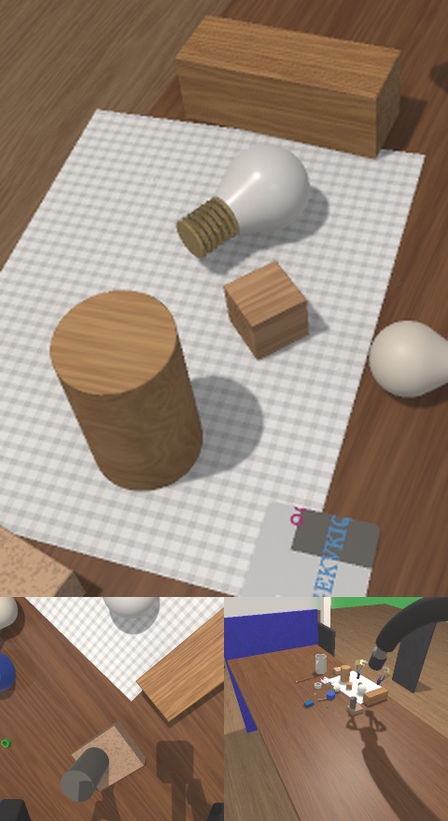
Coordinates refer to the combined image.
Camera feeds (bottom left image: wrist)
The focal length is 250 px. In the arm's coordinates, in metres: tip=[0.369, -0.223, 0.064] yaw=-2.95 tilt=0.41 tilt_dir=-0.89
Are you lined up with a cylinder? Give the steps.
Cylinder: at (85, 775)
Going straight down, the gripper lands at: (150, 723)
Offset right in the image: about -0.047 m
Offset up in the image: about -0.029 m
Image right, in the arm's axes = (cos(yaw), sin(yaw)) = (cos(-2.95), sin(-2.95)) = (-0.982, -0.190)
Image up, in the arm's axes = (-sin(yaw), cos(yaw)) = (0.190, -0.982)
Move = offset right * image right + offset up * image up = -0.047 * (-0.982, -0.190) + (-0.029) * (0.190, -0.982) = (0.041, 0.037) m
Goal = tip + move = (0.369, -0.223) + (0.041, 0.037) = (0.410, -0.186) m
Distance to move = sqrt(0.041^2 + 0.037^2) = 0.055 m
Lined up (within 0.02 m)? 0.055 >= 0.02, so no
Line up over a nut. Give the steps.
Nut: at (4, 744)
Going straight down, the gripper lands at: (150, 723)
Offset right in the image: about -0.182 m
Offset up in the image: about -0.043 m
Image right, in the arm's axes = (cos(yaw), sin(yaw)) = (cos(-2.95), sin(-2.95)) = (-0.982, -0.190)
Image up, in the arm's axes = (-sin(yaw), cos(yaw)) = (0.190, -0.982)
Move = offset right * image right + offset up * image up = -0.182 * (-0.982, -0.190) + (-0.043) * (0.190, -0.982) = (0.171, 0.077) m
Goal = tip + move = (0.369, -0.223) + (0.171, 0.077) = (0.540, -0.146) m
Distance to move = sqrt(0.171^2 + 0.077^2) = 0.188 m
Lined up to begin with (within 0.02 m)? 0.188 >= 0.02, so no
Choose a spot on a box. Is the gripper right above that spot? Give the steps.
Box: at (116, 752)
Going straight down, the gripper lands at: (150, 723)
Offset right in the image: about -0.031 m
Offset up in the image: about -0.030 m
Image right, in the arm's axes = (cos(yaw), sin(yaw)) = (cos(-2.95), sin(-2.95)) = (-0.982, -0.190)
Image up, in the arm's axes = (-sin(yaw), cos(yaw)) = (0.190, -0.982)
Move = offset right * image right + offset up * image up = -0.031 * (-0.982, -0.190) + (-0.030) * (0.190, -0.982) = (0.025, 0.035) m
Goal = tip + move = (0.369, -0.223) + (0.025, 0.035) = (0.394, -0.188) m
Distance to move = sqrt(0.025^2 + 0.035^2) = 0.043 m
Lined up (within 0.02 m)? 0.043 >= 0.02, so no
